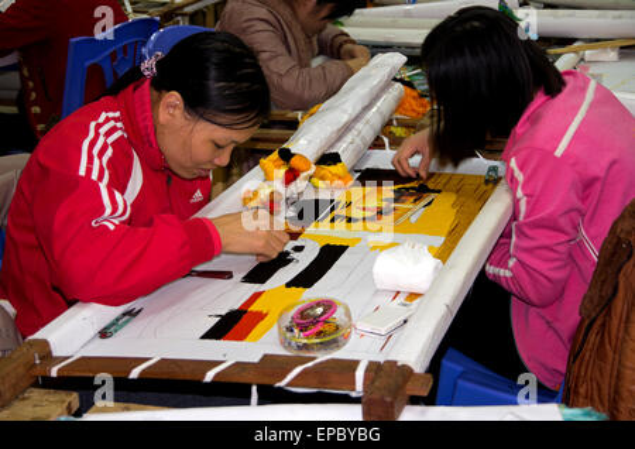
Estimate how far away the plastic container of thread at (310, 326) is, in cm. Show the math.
Edges: (277, 326), (352, 326)
Actual size: about 13.7 cm
Size in the image = 352 - 277 = 75 px
Focal length: about 720 px
Depth = focal length * actual size / size in the image = 720 * 13.7 / 75 = 131.5 cm
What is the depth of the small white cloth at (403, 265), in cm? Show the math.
Edges: (372, 267), (441, 267)
Actual size: about 13.9 cm
Size in the image = 441 - 372 = 69 px
Depth = focal length * actual size / size in the image = 720 * 13.9 / 69 = 145.0 cm
